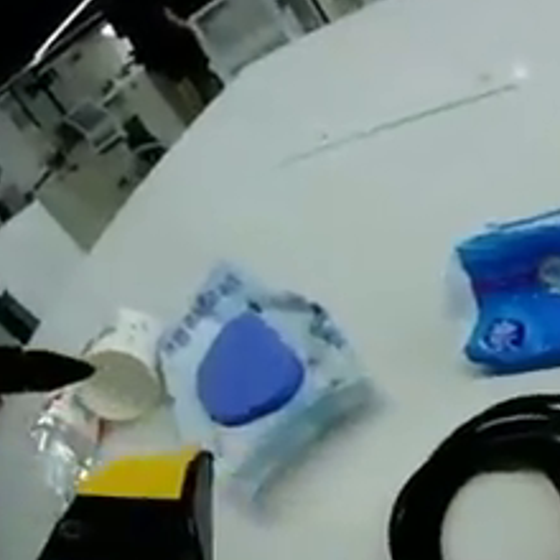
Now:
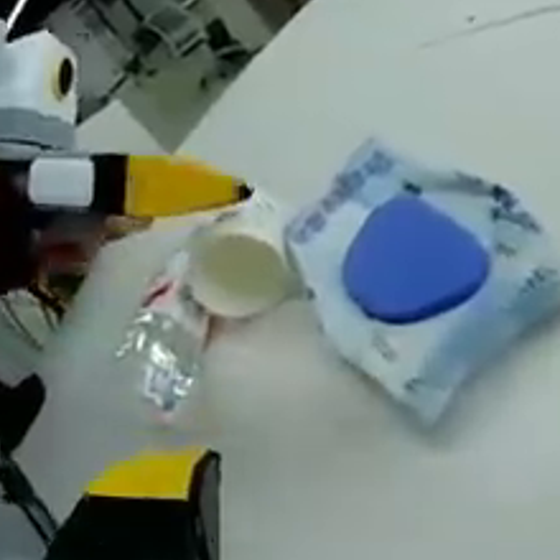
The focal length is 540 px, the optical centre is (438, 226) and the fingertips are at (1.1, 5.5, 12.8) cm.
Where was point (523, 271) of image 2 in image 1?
[322, 381]
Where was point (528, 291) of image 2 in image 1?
[325, 398]
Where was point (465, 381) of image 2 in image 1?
[272, 476]
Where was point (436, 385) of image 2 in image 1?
[250, 480]
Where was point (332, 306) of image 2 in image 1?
[186, 410]
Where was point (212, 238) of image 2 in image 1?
[96, 352]
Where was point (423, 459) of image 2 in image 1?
[248, 538]
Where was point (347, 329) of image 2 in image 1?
[195, 430]
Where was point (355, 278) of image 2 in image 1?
[204, 386]
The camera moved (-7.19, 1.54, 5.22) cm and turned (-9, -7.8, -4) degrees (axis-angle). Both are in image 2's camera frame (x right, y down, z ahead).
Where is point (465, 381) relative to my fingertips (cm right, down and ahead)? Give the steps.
In image 1: (272, 476)
Lens distortion: too large to triangulate
Estimated depth: about 25.1 cm
Right of the camera: about 1.3 cm
Down from the camera: about 7.4 cm
Offset = (right, down, depth) - fingertips = (1.3, 7.4, 25.1) - (1.1, 5.5, 12.8) = (0.2, 1.9, 12.3) cm
Between the fingers? no
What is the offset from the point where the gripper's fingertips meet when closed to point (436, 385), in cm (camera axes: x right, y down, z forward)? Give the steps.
In image 1: (250, 480)
Lens distortion: too large to triangulate
Estimated depth: about 22.7 cm
Right of the camera: about -0.1 cm
Down from the camera: about 6.9 cm
Offset = (right, down, depth) - fingertips = (-0.1, 6.9, 22.7) - (1.1, 5.5, 12.8) = (-1.2, 1.4, 9.9) cm
Between the fingers? no
